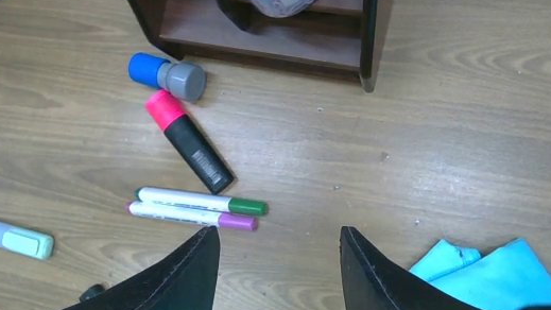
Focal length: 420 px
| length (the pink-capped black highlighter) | 10.6 centimeters |
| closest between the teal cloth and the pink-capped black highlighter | The teal cloth |
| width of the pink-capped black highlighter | 2.6 centimeters |
